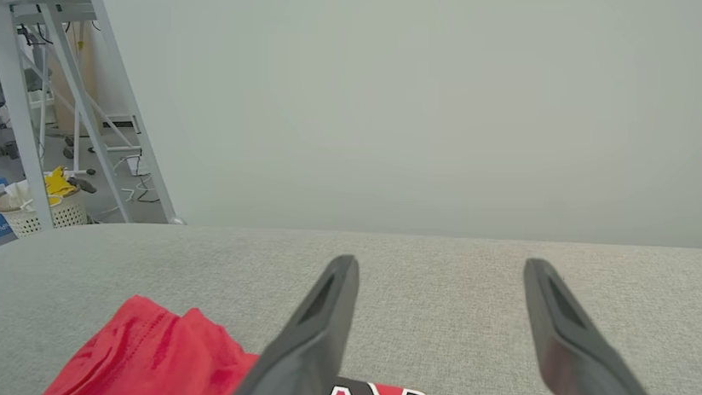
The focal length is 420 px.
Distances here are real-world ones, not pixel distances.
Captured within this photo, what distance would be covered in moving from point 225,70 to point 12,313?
18.65 inches

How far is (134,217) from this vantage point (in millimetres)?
1753

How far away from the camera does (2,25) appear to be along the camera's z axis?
115.4 centimetres

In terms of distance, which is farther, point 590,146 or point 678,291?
point 590,146

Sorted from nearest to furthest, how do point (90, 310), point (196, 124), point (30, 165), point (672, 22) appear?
point (90, 310)
point (672, 22)
point (196, 124)
point (30, 165)

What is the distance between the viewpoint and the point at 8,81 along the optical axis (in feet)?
3.92

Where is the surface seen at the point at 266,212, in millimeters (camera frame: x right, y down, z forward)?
(-162, 32, 854)

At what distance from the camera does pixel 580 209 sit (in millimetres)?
600

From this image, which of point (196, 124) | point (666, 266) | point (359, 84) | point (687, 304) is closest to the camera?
point (687, 304)

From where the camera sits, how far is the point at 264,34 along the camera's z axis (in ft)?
2.32

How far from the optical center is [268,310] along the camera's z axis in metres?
0.37

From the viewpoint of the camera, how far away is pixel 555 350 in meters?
0.07

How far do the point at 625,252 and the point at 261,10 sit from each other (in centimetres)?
61.6

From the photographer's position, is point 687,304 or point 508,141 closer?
point 687,304

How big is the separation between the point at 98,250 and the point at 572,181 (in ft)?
2.09

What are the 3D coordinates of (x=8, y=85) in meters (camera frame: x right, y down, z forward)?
(-0.856, -0.278, 1.197)

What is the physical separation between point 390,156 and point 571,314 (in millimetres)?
626

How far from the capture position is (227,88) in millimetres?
774

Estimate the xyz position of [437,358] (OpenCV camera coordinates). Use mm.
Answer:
(60, 114, 284)

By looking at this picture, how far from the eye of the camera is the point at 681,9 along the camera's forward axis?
46.1cm

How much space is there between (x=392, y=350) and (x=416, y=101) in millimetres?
437

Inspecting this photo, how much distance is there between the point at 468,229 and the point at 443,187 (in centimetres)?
8.6
